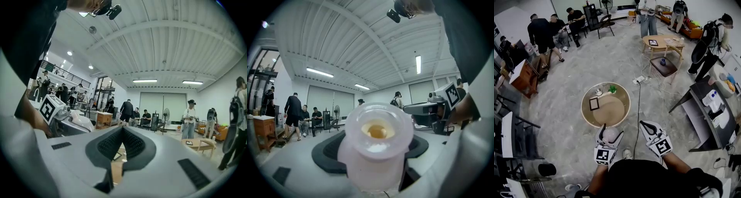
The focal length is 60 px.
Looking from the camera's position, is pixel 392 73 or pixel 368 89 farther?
pixel 368 89

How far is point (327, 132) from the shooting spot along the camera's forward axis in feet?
7.272

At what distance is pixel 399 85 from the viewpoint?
3.650 metres

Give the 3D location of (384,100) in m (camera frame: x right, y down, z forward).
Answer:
(0.956, 0.069, 4.209)

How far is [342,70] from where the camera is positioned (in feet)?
7.506

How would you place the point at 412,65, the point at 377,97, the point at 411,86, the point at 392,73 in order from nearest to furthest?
the point at 412,65
the point at 392,73
the point at 411,86
the point at 377,97

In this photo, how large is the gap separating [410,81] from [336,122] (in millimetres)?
4755

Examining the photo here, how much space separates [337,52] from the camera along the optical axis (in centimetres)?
141.3

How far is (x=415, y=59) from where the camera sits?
138.9cm

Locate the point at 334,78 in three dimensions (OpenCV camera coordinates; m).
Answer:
(-2.119, -1.197, 2.939)

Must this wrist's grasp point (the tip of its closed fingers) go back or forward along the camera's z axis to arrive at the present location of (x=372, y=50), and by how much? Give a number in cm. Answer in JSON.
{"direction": "forward", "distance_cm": 141.9}

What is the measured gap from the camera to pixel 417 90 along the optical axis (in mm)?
2999

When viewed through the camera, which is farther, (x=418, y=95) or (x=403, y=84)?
(x=403, y=84)

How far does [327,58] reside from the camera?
1.535 meters

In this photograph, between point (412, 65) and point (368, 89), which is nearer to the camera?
point (412, 65)

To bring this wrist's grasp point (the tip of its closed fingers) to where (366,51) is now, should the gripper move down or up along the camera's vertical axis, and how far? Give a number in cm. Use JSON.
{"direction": "up", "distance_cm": 157.9}

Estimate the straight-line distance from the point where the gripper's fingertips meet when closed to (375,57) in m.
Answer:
2.278

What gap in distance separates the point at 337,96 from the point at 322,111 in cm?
144.7

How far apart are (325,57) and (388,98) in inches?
160.11

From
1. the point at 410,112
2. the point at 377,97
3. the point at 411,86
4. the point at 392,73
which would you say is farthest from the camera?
the point at 377,97

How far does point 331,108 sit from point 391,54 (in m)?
4.373

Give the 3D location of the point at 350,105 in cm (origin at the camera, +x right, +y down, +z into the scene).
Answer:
(-167.2, 45.5, 458.7)

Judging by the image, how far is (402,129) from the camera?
6.9cm

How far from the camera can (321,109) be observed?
9.664 feet

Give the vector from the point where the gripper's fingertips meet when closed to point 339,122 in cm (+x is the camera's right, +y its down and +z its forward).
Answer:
(-219.7, 151.5, 342.7)

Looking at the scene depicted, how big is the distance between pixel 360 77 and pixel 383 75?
1.246 meters

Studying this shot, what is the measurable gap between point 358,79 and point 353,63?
1.018m
